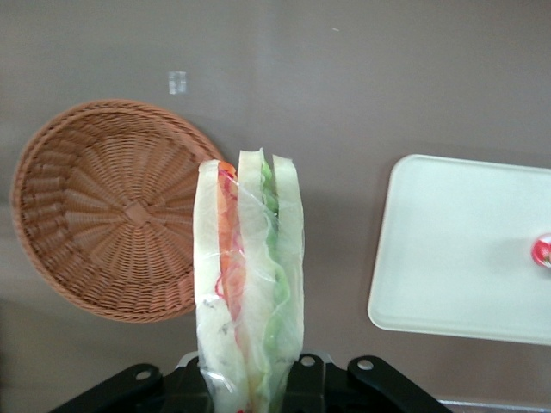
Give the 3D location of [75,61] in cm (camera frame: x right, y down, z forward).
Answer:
(-26.8, -19.9, 43.9)

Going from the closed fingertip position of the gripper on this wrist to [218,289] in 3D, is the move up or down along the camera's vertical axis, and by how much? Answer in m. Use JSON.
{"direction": "up", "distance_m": 0.024}

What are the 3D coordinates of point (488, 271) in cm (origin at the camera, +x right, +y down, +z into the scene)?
(31.5, 9.0, 49.6)

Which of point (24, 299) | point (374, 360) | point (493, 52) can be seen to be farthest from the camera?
point (24, 299)

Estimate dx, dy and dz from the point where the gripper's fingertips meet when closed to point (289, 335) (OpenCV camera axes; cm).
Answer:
(1.6, -0.9, -4.6)

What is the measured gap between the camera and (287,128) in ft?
1.494

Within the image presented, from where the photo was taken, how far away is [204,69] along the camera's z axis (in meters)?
0.439

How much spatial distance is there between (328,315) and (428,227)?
0.198 metres

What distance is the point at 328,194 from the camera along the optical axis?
1.556ft

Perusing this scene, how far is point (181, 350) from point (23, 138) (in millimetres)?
384

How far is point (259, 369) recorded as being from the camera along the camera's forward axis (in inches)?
4.28

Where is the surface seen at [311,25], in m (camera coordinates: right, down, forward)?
(0.043, -0.240, 0.428)

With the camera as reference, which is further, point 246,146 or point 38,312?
point 38,312

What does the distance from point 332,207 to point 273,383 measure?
1.257ft

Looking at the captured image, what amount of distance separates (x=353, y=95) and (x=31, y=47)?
0.428m

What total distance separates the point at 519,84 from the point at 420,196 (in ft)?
0.633

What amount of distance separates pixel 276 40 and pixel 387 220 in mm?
288

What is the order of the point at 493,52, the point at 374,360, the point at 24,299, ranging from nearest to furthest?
the point at 374,360, the point at 493,52, the point at 24,299

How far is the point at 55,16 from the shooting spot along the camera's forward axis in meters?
0.428

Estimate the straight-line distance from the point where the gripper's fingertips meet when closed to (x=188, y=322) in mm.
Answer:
393

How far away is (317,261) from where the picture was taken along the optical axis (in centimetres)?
49.5

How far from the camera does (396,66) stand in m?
0.438

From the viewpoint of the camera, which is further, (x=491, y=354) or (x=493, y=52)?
(x=491, y=354)

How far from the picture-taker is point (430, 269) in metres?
0.495

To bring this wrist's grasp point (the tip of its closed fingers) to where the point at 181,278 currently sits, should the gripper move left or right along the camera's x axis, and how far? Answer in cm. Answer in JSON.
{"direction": "left", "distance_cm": 12.8}

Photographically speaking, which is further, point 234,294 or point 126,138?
point 126,138

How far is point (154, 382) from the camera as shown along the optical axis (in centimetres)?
10.3
